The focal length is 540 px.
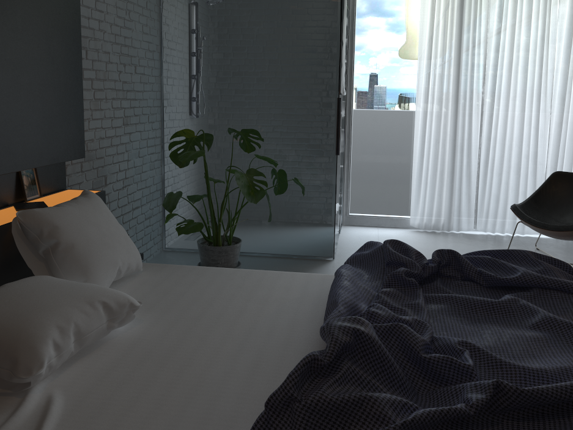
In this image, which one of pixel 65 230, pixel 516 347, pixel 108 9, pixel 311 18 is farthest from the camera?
pixel 311 18

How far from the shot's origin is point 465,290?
213cm

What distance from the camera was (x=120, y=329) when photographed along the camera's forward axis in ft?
6.48

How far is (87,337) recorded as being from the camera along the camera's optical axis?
1747 mm

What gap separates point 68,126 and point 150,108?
1.47 m

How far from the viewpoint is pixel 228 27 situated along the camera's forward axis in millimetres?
4039

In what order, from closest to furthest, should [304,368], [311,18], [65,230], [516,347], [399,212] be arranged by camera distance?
1. [304,368]
2. [516,347]
3. [65,230]
4. [311,18]
5. [399,212]

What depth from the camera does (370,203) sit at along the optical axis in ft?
17.8

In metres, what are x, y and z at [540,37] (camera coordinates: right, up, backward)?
(2.30, 1.60, -4.74)

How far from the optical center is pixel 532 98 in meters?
4.85

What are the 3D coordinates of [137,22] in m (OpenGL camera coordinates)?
(-1.05, 1.34, -3.71)

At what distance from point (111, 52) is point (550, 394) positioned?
10.1ft

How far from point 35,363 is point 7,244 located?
28.6 inches

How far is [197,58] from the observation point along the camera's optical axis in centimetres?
413

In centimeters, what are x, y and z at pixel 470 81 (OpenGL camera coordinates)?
(171, 124, -490)

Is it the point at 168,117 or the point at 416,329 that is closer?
the point at 416,329

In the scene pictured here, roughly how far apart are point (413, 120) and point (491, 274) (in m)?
3.34

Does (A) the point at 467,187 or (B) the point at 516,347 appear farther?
(A) the point at 467,187

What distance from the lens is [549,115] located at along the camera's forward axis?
4.86 metres

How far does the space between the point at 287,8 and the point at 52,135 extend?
2157 mm

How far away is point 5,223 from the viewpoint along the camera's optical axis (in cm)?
208

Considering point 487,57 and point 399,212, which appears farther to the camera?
point 399,212

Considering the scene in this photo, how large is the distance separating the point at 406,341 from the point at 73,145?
1922 mm
